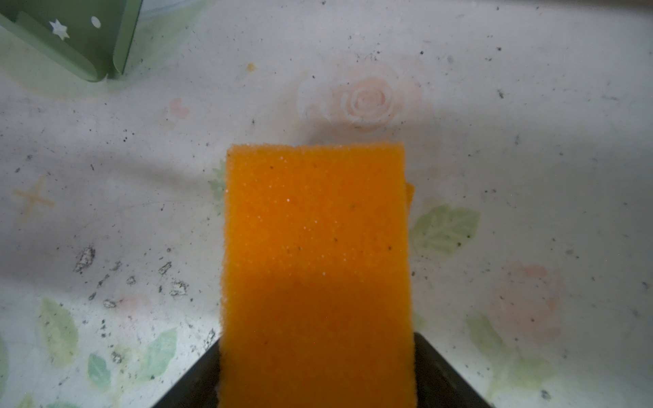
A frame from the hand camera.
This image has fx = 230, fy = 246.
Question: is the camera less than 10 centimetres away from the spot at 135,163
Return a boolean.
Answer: false

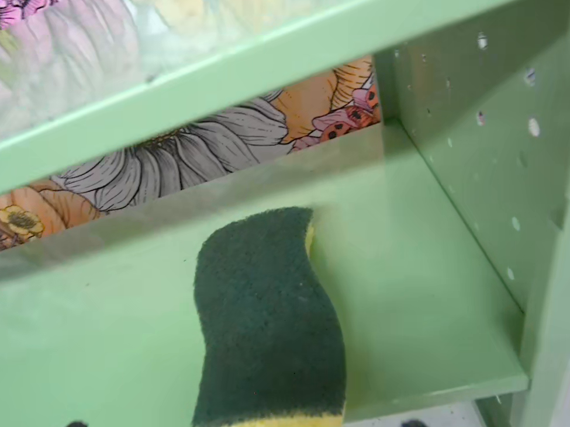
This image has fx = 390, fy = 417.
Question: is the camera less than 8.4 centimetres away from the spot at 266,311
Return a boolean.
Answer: false

